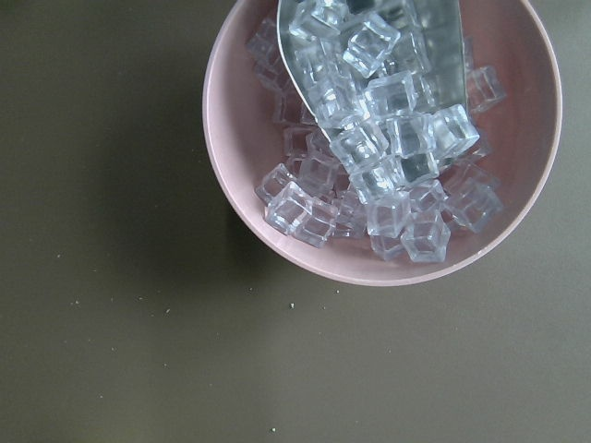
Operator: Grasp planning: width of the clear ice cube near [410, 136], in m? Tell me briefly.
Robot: The clear ice cube near [410, 136] measures 0.023 m across.
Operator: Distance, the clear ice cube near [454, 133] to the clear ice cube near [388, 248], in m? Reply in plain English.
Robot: Straight-line distance, the clear ice cube near [454, 133] to the clear ice cube near [388, 248]: 0.079 m.
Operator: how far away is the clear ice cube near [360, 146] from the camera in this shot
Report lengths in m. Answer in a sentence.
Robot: The clear ice cube near [360, 146] has a depth from the camera of 0.244 m.
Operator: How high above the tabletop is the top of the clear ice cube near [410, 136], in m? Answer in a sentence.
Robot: Measured up from the tabletop, the highest point of the clear ice cube near [410, 136] is at 0.095 m.
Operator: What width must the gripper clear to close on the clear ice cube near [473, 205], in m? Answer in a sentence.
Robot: From the image, the width of the clear ice cube near [473, 205] is estimated at 0.027 m.
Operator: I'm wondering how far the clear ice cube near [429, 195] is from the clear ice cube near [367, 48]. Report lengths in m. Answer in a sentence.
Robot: Going straight from the clear ice cube near [367, 48] to the clear ice cube near [429, 195] covers 0.094 m.
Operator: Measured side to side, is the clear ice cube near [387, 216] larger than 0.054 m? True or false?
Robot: False
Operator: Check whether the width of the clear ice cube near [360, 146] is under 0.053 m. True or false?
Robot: True
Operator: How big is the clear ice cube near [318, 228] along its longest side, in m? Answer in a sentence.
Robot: The estimate for the length of the clear ice cube near [318, 228] is 0.030 m.
